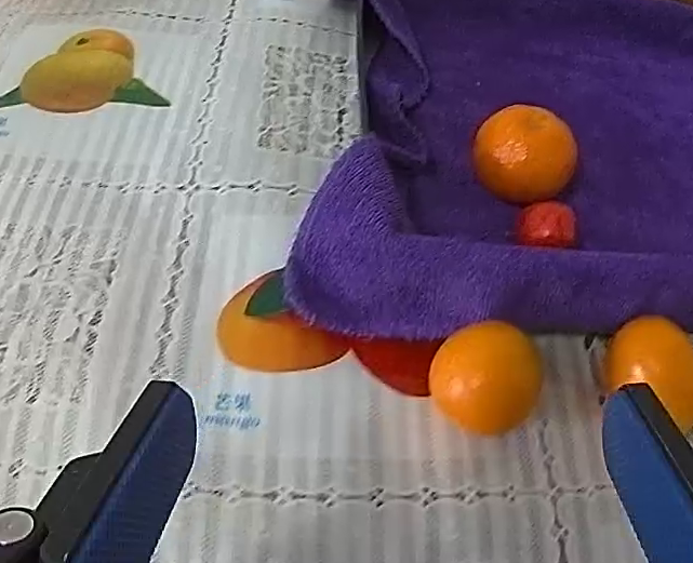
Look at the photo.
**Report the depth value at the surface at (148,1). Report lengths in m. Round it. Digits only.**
0.33

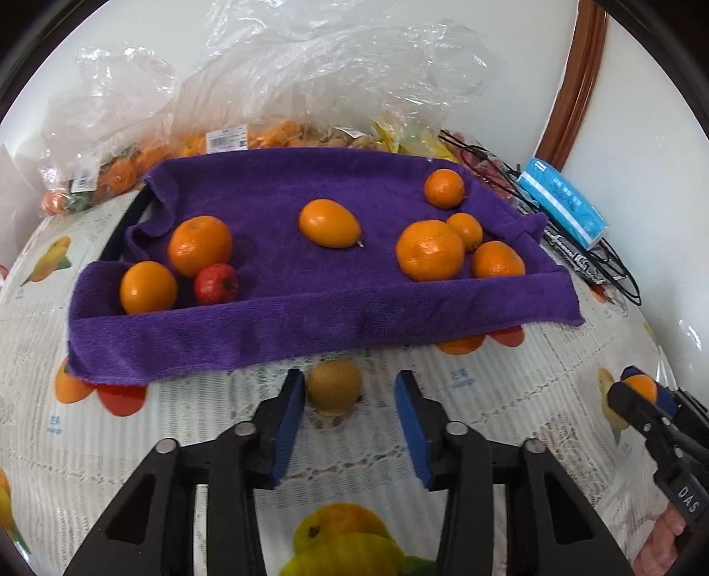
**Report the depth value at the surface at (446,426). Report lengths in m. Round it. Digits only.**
0.08

